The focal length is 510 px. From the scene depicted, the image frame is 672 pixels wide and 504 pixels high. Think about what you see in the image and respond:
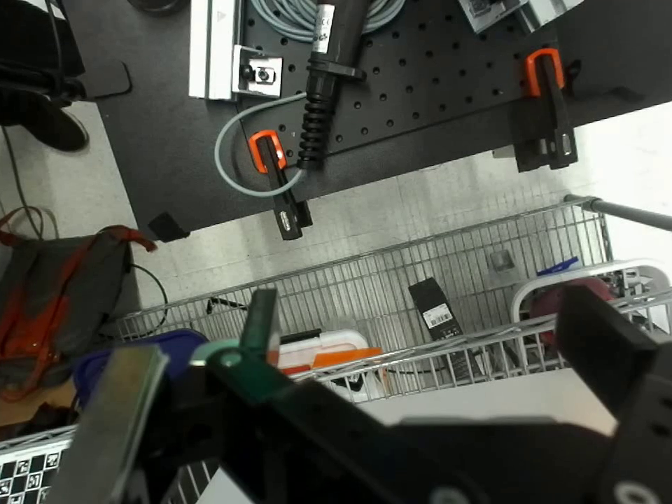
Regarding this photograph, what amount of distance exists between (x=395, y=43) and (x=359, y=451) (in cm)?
50.1

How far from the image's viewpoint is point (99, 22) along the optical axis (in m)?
0.537

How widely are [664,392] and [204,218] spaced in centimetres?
52.1

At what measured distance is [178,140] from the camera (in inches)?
21.84

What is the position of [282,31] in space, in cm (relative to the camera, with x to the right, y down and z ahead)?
(-5.4, -22.1, 51.5)

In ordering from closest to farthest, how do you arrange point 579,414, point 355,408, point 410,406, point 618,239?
1. point 355,408
2. point 579,414
3. point 410,406
4. point 618,239

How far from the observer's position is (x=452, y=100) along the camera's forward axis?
0.519 meters

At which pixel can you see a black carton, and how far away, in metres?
(430, 297), 1.184 metres

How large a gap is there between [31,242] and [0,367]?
41.9 cm

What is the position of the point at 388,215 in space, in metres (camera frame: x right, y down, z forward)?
(0.139, -0.095, 1.357)

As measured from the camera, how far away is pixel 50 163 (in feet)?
5.036

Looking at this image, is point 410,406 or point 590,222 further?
point 590,222

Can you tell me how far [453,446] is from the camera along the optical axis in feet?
0.289

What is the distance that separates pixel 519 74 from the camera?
1.677 ft

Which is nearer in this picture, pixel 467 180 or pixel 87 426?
pixel 87 426

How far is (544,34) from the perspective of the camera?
506 mm

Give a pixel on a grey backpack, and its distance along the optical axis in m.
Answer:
(96,287), 1.354 m

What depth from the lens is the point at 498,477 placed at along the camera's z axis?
0.083 metres

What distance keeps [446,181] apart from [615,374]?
1228mm
